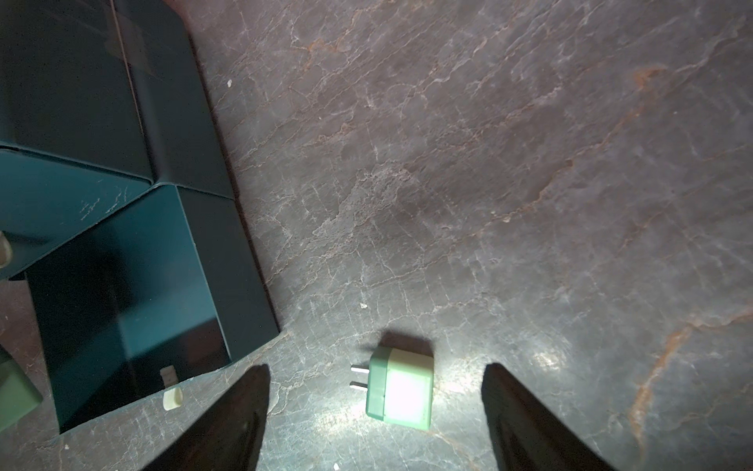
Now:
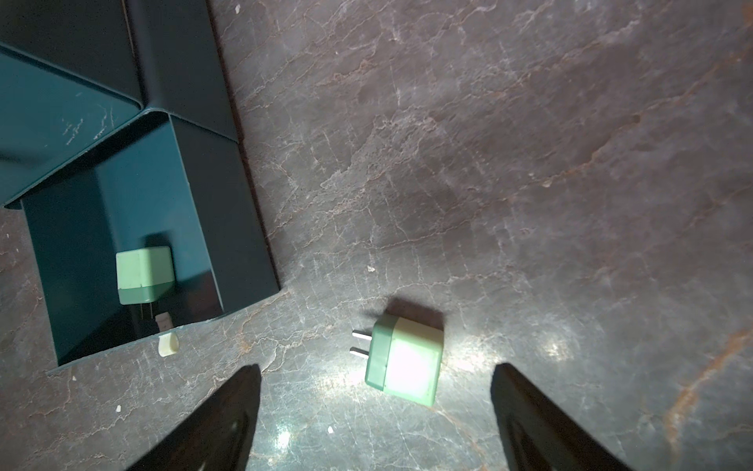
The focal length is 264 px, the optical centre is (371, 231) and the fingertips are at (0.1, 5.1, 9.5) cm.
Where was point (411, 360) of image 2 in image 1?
[406, 387]
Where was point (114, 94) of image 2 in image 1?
[130, 176]
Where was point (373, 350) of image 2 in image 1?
[371, 382]
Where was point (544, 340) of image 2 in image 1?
[521, 356]
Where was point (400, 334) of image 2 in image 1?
[395, 364]
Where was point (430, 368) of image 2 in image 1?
[424, 393]
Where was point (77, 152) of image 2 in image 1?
[88, 224]
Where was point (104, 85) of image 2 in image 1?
[122, 170]
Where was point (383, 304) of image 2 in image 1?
[377, 338]
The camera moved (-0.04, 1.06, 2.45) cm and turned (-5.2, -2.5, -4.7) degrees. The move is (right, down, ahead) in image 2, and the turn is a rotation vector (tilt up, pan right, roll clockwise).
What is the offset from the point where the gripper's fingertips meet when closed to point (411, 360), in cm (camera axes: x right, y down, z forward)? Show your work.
Match in image 1: (406, 387)
Lens distortion: small
Without the rotation = (406, 387) rotated by (5.2, 2.5, 4.7) degrees = (404, 360)
Disparity in x = 404 - 411 = -7 px, too small to triangulate
Depth by eye ≈ 16.5 cm
Right of the camera ≈ 2.5 cm
Down from the camera ≈ 7.5 cm
Offset = (right, down, depth) - fingertips = (2.5, 7.5, 16.5) - (0.1, 5.1, 9.5) = (2.4, 2.4, 7.0) cm
Would the fingertips close on that exact spot? no
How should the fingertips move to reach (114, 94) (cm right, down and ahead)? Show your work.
Match in image 1: (130, 176)
Lens distortion: small, but non-square pixels can throw off triangulation
Depth by eye ≈ 14.5 cm
Right of the camera ≈ -14.2 cm
Down from the camera ≈ -7.0 cm
Offset = (right, down, depth) - fingertips = (-14.2, -7.0, 14.5) - (0.1, 5.1, 9.5) = (-14.3, -12.1, 5.0) cm
Would the fingertips close on that exact spot? no
